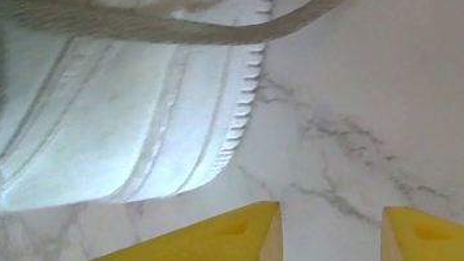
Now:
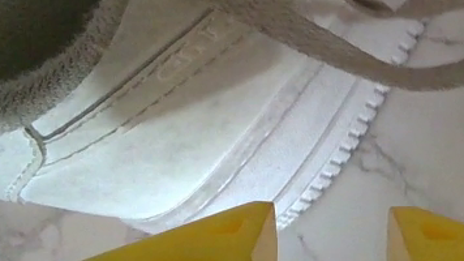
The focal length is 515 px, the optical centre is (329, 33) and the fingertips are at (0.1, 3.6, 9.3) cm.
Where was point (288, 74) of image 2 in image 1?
[165, 55]
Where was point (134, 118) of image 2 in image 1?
[55, 127]
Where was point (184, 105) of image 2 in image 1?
[89, 105]
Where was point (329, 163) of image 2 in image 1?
[237, 106]
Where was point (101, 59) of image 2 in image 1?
[7, 97]
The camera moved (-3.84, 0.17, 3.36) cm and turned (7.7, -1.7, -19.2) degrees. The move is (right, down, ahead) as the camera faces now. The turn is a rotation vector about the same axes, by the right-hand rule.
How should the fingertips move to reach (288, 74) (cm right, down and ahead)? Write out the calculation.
In image 1: (165, 55)
Lens distortion: small
With the camera's turn undone = (165, 55) rotated by (-7.7, 1.7, 19.2) degrees = (171, 70)
Parallax in x = 171 − 288 = -117 px
Pixels from centre = 171 − 329 = -158 px
Depth = (focal length × move right − pixels from centre × move ahead) / parallax = (515 × (-3.84) − (-158) × 3.36) / (-117) = (-1977.6 − (-530.88)) / (-117) = -1446.72 / (-117) = 12.4 cm
Right of the camera = (x − centre x) × depth / focal length = (288 − 329) × 12.4 / 515 = -1.0 cm
Down from the camera = (y − centre y) × depth / focal length = (74 − 33) × 12.4 / 515 = 1.0 cm
Offset = (right, down, depth) − fingertips = (-1.0, 1.0, 12.4) − (0.1, 3.6, 9.3) = (-1.1, -2.6, 3.1) cm
Between the fingers? no
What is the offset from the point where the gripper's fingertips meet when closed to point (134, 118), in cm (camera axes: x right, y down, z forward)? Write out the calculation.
In image 1: (55, 127)
Lens distortion: small
With the camera's turn undone = (55, 127) rotated by (-7.7, 1.7, 19.2) degrees = (41, 102)
Parallax in x = 41 − 134 = -93 px
Pixels from centre = 41 − 329 = -288 px
Depth = (focal length × move right − pixels from centre × move ahead) / parallax = (515 × (-3.84) − (-288) × 3.36) / (-93) = (-1977.6 − (-967.68)) / (-93) = -1009.92 / (-93) = 10.9 cm
Right of the camera = (x − centre x) × depth / focal length = (134 − 329) × 10.9 / 515 = -4.1 cm
Down from the camera = (y − centre y) × depth / focal length = (118 − 33) × 10.9 / 515 = 1.8 cm
Offset = (right, down, depth) − fingertips = (-4.1, 1.8, 10.9) − (0.1, 3.6, 9.3) = (-4.2, -1.8, 1.6) cm
Between the fingers? no
